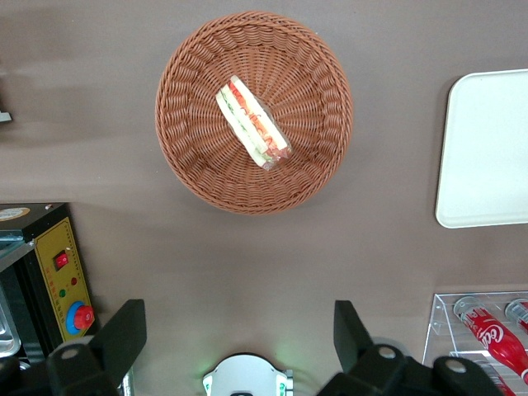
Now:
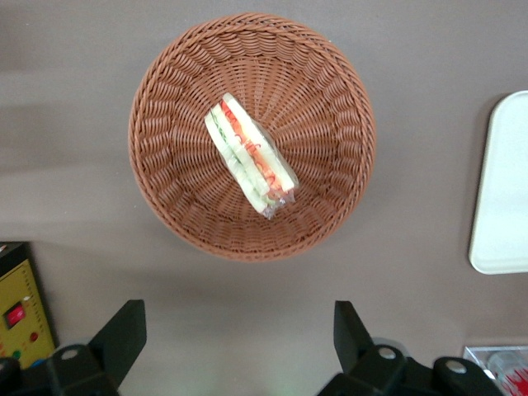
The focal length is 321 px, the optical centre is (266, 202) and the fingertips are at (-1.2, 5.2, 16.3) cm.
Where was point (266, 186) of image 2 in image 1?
[265, 146]
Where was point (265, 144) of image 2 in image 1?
[264, 115]
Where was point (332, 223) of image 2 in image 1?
[318, 182]
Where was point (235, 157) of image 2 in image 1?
[241, 125]
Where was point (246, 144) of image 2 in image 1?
[249, 115]
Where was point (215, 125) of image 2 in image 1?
[224, 101]
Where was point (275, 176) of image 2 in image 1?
[272, 138]
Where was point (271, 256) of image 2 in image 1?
[269, 209]
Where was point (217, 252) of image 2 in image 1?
[225, 206]
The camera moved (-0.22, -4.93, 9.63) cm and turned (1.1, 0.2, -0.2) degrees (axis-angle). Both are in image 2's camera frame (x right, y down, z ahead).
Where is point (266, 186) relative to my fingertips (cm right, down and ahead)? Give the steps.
In image 1: (265, 146)
Lens distortion: small
With the camera's turn undone = (265, 146) rotated by (-1.1, -0.2, 0.2) degrees = (264, 152)
Shift in y = 152 - 186 = -34 px
Pixels from centre = 152 - 202 = -50 px
Depth = (focal length * move down - pixels from centre * move ahead) / shift = (321 * (-4.93) - (-50) * 9.63) / (-34) = (-1582.53 - (-481.5)) / (-34) = -1101.03 / (-34) = 32.4 cm
Right of the camera = (x - centre x) * depth / focal length = (266 - 266) * 32.4 / 321 = 0.0 cm
Down from the camera = (y - centre y) * depth / focal length = (186 - 202) * 32.4 / 321 = -1.6 cm
From the fingertips = (right, down, depth) - fingertips = (0.0, -1.6, 32.4) - (-1.2, 5.2, 16.3) = (1.2, -6.8, 16.1) cm
Is that point where the fingertips would close? no
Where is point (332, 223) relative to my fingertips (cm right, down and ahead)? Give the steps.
In image 1: (318, 182)
Lens distortion: small
With the camera's turn undone = (318, 182) rotated by (-1.1, -0.2, 0.2) degrees = (317, 188)
Shift in y = 188 - 223 = -35 px
Pixels from centre = 188 - 202 = -14 px
Depth = (focal length * move down - pixels from centre * move ahead) / shift = (321 * (-4.93) - (-14) * 9.63) / (-35) = (-1582.53 - (-134.82)) / (-35) = -1447.71 / (-35) = 41.4 cm
Right of the camera = (x - centre x) * depth / focal length = (332 - 266) * 41.4 / 321 = 8.5 cm
Down from the camera = (y - centre y) * depth / focal length = (223 - 202) * 41.4 / 321 = 2.7 cm
From the fingertips = (right, down, depth) - fingertips = (8.5, 2.7, 41.4) - (-1.2, 5.2, 16.3) = (9.7, -2.5, 25.1) cm
Is that point where the fingertips would close? no
